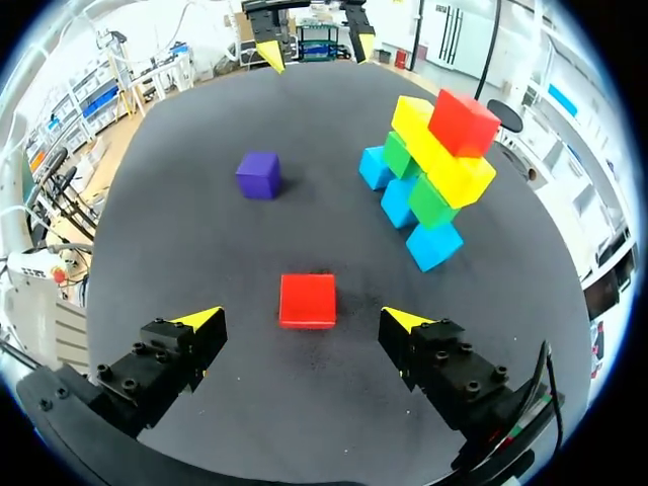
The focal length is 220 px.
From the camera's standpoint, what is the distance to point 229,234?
0.557 ft

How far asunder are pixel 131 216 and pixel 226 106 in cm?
24.4

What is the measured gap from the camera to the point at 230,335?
0.420 feet

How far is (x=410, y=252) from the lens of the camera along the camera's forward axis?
0.160 meters

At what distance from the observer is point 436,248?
13.2cm

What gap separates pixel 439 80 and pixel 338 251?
14.438 ft

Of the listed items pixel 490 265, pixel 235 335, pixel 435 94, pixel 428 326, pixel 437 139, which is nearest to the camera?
pixel 428 326

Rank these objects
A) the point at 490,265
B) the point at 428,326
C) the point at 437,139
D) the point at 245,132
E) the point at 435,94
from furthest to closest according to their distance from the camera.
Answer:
the point at 435,94 > the point at 245,132 > the point at 490,265 > the point at 437,139 > the point at 428,326

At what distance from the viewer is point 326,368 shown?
0.386 ft

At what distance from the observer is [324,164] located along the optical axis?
0.214 m

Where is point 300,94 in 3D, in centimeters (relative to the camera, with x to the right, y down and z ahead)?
(-1.8, -24.7, 31.6)

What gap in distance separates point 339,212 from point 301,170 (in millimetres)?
63

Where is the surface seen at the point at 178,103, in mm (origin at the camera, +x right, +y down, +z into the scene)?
(-297, -298, 346)

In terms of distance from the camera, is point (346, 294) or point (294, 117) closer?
point (346, 294)

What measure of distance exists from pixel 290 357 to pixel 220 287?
0.235 feet

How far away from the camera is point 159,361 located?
4.8 centimetres

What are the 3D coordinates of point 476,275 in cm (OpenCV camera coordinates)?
(14.8, 3.6, 14.6)

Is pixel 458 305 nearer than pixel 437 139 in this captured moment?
No

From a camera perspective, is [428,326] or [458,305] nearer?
[428,326]

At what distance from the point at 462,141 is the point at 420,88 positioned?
0.475 metres

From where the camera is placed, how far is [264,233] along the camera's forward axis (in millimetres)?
170

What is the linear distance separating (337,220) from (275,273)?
0.067m

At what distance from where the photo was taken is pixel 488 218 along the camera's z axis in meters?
0.180
